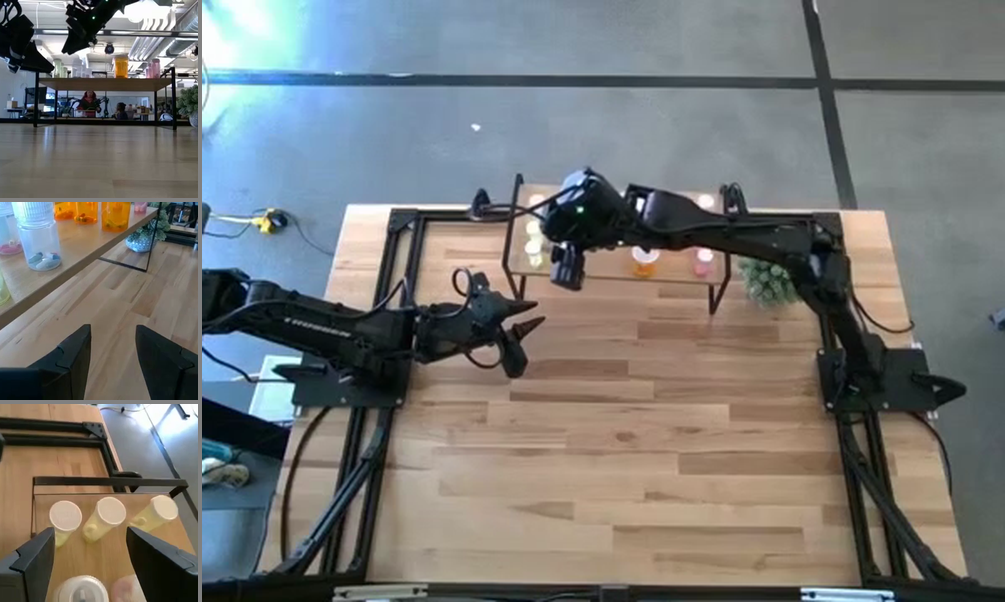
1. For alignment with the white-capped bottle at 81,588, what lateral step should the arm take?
0.7 cm to the left
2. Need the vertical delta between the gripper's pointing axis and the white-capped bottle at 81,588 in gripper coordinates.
4.4 cm down
